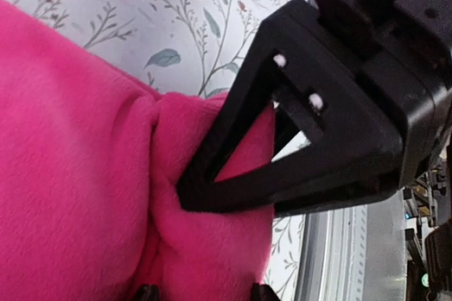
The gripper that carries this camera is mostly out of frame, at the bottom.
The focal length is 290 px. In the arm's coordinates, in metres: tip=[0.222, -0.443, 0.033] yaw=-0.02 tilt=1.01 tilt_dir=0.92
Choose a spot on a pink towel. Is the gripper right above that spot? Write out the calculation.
Pink towel: at (59, 156)
Spot straight below the gripper: (203, 297)
Error right in the picture ≈ -0.049 m
Error up in the picture ≈ 0.045 m
Picture right, in the arm's axes = (cos(yaw), sin(yaw)) = (cos(-0.02), sin(-0.02)) = (1.000, -0.020)
Picture up, in the arm's axes = (-sin(yaw), cos(yaw)) = (0.020, 1.000)
Move = error right × picture right + error up × picture up = -0.049 × (1.000, -0.020) + 0.045 × (0.020, 1.000) = (-0.048, 0.046) m
Goal = tip + move = (0.222, -0.443) + (-0.048, 0.046) = (0.174, -0.397) m
Distance to move = √((-0.048)² + 0.046²) = 0.066 m
Lined up (within 0.02 m)? 0.066 ≥ 0.02, so no
